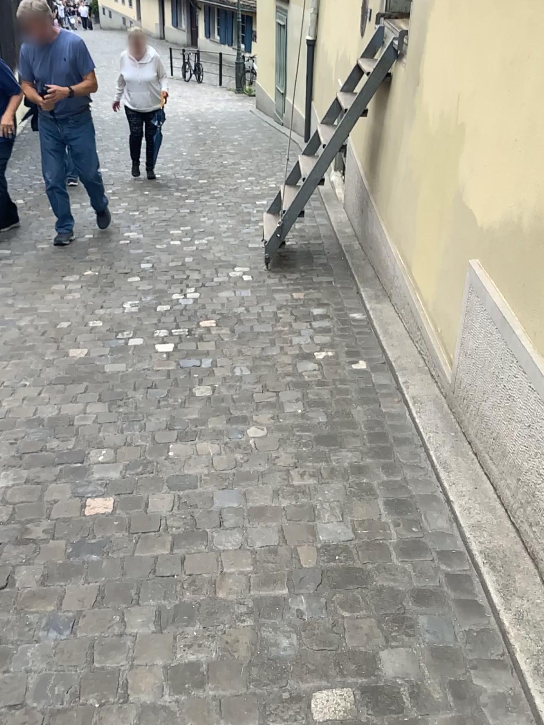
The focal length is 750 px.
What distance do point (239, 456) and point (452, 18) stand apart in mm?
1989

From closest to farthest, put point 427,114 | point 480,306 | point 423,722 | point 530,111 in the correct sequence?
point 423,722 → point 530,111 → point 480,306 → point 427,114

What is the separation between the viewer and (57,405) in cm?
312

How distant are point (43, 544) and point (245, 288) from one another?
2549 millimetres

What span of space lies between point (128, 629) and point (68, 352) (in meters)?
2.00

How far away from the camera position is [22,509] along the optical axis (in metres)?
2.44

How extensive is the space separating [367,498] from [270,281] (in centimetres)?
238

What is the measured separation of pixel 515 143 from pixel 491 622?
137cm

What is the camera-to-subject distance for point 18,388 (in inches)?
130

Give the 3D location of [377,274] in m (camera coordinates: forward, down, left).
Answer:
(4.56, -0.53, -0.64)

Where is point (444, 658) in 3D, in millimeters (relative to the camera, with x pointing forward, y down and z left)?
(1841, 709, -414)

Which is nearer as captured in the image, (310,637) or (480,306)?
(310,637)

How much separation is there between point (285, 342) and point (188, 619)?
1982 millimetres

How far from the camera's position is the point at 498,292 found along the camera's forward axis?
7.68ft

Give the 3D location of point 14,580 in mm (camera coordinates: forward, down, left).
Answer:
(2108, 610, 720)

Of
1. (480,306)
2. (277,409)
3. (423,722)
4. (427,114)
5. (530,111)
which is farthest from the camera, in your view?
(427,114)

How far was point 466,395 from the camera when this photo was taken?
2.67 m

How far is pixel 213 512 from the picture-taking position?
2413 mm

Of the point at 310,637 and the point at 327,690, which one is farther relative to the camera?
the point at 310,637

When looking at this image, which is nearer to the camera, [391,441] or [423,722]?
[423,722]

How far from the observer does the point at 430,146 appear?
340 cm

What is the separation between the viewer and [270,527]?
7.69 ft

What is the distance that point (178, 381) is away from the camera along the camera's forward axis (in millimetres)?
3338
